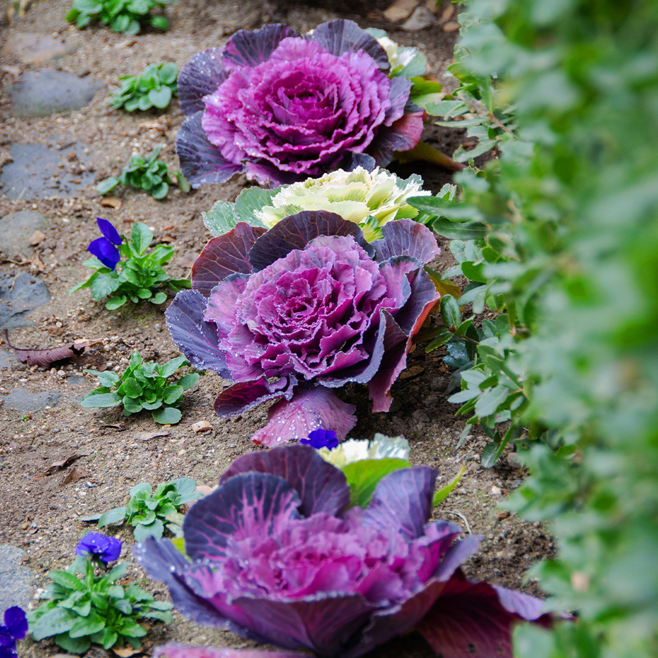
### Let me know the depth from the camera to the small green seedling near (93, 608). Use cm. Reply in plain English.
Seen from the camera, the small green seedling near (93, 608) lies at a depth of 86.1 centimeters.

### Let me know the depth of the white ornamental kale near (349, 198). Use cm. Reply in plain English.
Seen from the camera, the white ornamental kale near (349, 198) lies at a depth of 108.1 centimeters.

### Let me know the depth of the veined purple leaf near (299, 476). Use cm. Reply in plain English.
Seen from the camera, the veined purple leaf near (299, 476) lies at a depth of 82.5 centimeters.

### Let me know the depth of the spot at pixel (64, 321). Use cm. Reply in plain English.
Seen from the camera, the spot at pixel (64, 321) lies at a depth of 123.2 centimeters.

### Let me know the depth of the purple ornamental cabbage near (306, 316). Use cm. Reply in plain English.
Seen from the camera, the purple ornamental cabbage near (306, 316) lies at a depth of 97.4 centimeters.

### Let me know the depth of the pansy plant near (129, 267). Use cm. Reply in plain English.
Seen from the camera, the pansy plant near (129, 267) lies at a depth of 121.2 centimeters.

